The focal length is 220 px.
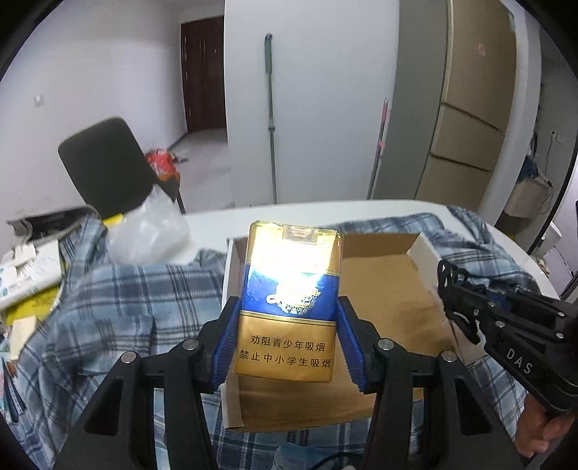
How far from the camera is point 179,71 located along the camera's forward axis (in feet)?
8.14

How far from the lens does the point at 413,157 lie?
0.92 m

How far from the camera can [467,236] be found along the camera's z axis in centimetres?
33.4

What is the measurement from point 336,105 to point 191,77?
10.436ft

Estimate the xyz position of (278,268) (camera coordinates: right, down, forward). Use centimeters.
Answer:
(-0.5, 1.3, 11.3)

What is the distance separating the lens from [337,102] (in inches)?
40.37

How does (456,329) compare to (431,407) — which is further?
(456,329)

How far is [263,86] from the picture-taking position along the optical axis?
3.100 ft

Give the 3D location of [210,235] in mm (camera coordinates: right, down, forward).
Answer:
(-113, -12, 308)

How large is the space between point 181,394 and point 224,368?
0.03m

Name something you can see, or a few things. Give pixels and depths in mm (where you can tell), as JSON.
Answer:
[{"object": "clear plastic bag", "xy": [148, 231]}, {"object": "black chair", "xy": [105, 163]}, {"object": "white table", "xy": [325, 210], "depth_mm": 362}, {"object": "blue plaid cloth", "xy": [108, 311], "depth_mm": 145}, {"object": "hair ties", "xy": [450, 275]}, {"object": "open cardboard box", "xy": [390, 282], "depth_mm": 245}]

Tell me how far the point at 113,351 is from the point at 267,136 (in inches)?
48.09

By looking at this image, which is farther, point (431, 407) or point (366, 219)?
point (366, 219)

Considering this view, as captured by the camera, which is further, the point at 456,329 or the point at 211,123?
the point at 211,123

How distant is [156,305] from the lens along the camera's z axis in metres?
0.17

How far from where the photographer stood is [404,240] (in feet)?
0.86

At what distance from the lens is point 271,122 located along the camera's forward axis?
1068 millimetres

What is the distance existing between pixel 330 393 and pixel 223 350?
132 mm
